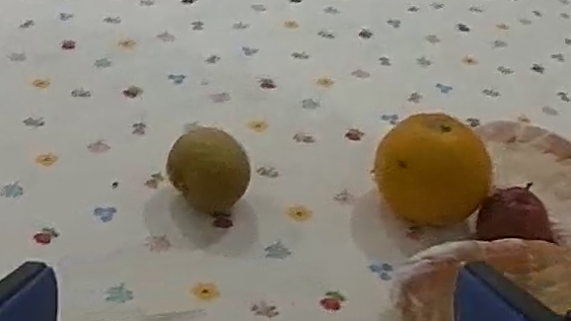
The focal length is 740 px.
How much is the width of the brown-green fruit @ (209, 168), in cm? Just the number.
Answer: 2.7
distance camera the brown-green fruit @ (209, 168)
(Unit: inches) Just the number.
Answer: 8.9
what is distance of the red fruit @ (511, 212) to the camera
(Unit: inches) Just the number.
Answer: 8.9
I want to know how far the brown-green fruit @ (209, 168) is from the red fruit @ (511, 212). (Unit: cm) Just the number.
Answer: 9.8
